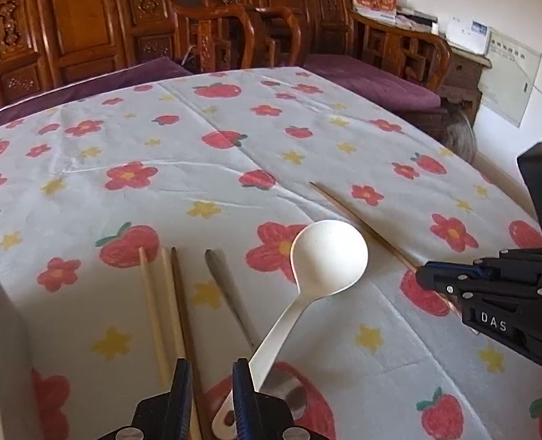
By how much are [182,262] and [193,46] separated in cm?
101.1

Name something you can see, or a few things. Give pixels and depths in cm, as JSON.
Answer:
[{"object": "glossy white ladle-shaped spoon", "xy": [321, 266], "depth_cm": 24.9}, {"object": "metal spoon", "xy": [234, 295], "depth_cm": 23.2}, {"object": "floral tablecloth", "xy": [129, 165], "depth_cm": 35.0}]

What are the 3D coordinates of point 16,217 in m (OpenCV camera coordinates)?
(-0.244, -0.013, 0.272)

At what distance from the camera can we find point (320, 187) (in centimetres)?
34.6

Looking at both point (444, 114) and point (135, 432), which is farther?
point (444, 114)

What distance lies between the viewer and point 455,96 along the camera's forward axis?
1.405 metres

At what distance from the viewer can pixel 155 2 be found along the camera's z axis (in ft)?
3.374

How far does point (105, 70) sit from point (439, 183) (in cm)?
110.4

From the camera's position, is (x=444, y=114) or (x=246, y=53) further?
(x=444, y=114)

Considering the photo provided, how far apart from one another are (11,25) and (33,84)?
24.8 cm

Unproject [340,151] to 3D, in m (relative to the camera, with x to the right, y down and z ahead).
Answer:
(0.086, -0.085, 0.416)

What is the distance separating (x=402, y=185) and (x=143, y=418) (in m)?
0.364

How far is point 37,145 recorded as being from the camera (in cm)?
39.1

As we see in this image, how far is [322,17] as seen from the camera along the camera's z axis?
4.481 ft

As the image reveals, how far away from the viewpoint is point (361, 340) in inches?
8.43

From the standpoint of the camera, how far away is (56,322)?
0.194m

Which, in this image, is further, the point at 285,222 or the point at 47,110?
the point at 47,110

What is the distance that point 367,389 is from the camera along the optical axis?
0.187 meters
